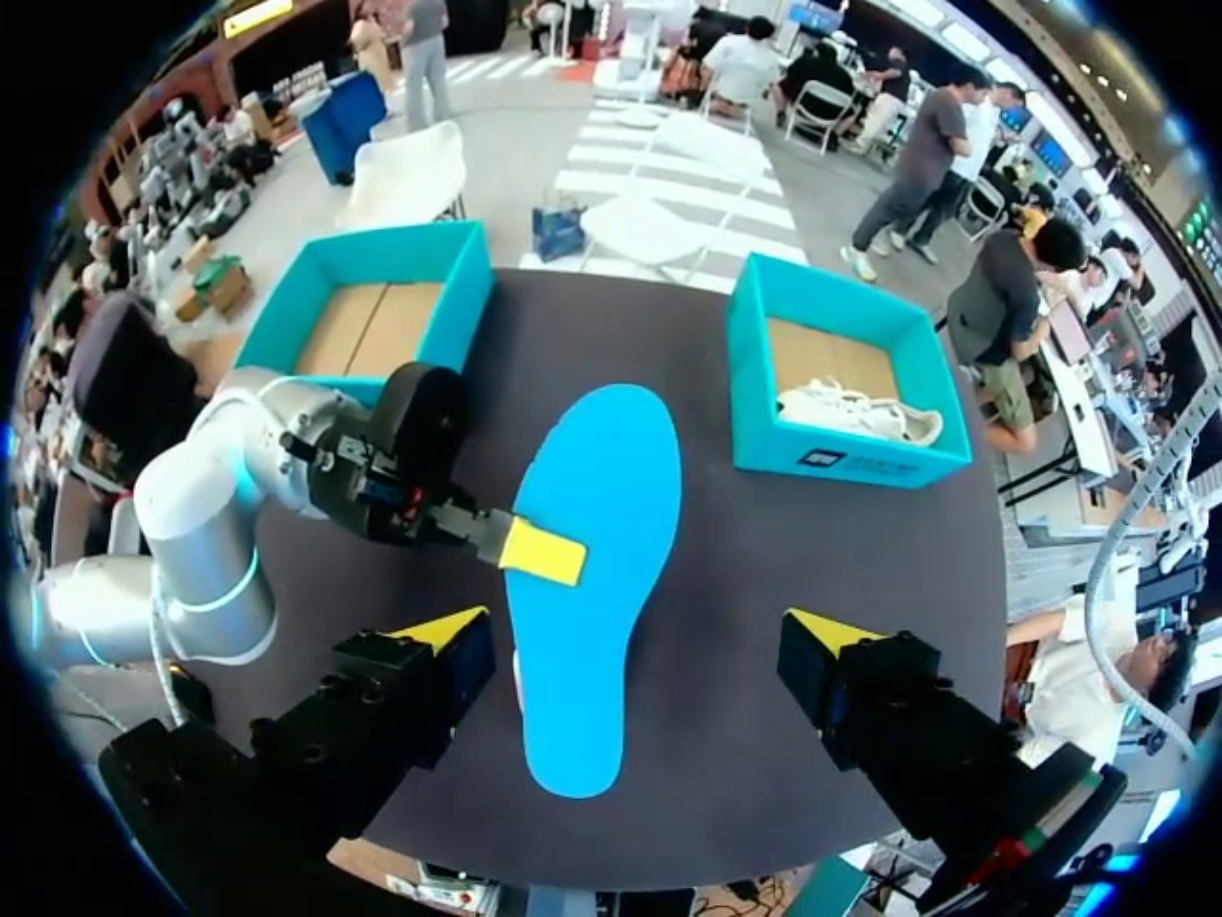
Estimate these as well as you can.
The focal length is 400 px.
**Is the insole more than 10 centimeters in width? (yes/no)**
no

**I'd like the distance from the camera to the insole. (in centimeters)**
approximately 20.2 centimeters

